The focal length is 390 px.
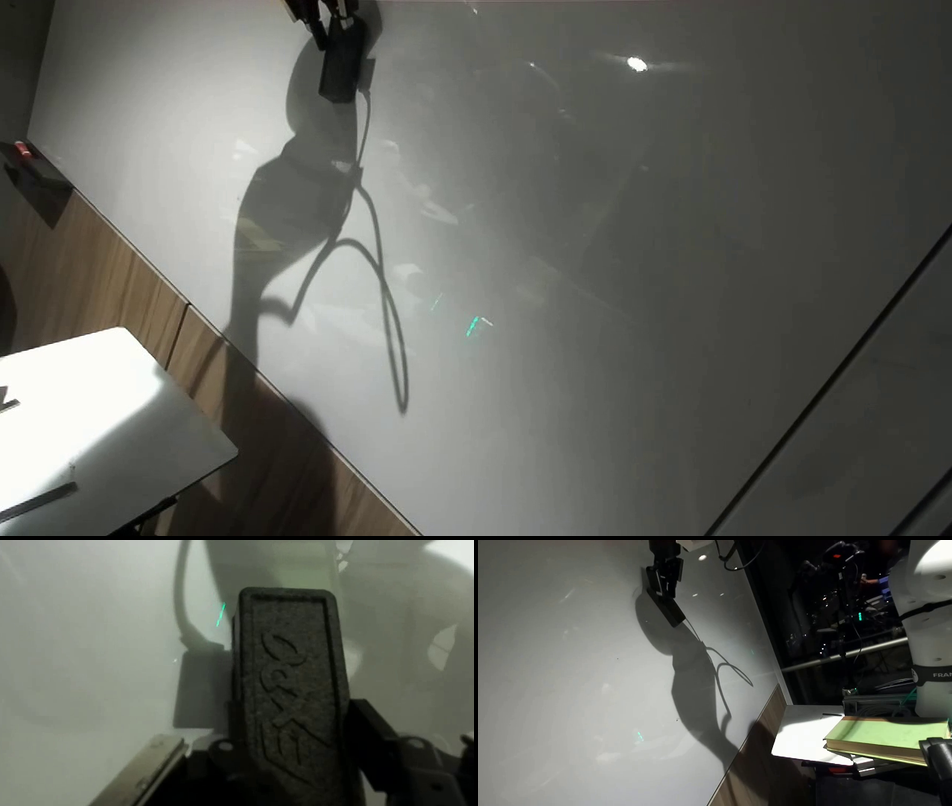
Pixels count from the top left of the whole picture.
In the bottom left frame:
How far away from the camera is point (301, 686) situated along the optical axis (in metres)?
0.18

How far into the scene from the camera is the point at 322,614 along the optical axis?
201 mm

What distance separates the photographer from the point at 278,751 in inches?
6.32

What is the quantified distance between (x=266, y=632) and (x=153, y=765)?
10.1cm

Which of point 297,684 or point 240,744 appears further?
point 297,684

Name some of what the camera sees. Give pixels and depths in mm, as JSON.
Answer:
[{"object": "duster", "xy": [293, 654], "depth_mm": 185}]

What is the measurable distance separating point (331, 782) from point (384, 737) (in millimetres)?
34

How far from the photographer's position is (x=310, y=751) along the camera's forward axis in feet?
0.53

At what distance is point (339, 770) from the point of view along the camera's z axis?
0.16m

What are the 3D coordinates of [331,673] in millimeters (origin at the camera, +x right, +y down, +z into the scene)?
(44, 0, 183)

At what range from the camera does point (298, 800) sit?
154 mm

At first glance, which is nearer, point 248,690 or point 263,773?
point 263,773

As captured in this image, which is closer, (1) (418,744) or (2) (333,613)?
(1) (418,744)

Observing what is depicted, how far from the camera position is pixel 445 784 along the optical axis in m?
0.10

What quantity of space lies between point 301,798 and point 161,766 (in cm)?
6.9

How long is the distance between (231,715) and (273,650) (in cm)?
5.1

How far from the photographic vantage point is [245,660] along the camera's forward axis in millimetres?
180

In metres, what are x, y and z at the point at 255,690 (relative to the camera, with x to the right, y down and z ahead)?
(0.008, 0.008, 0.173)
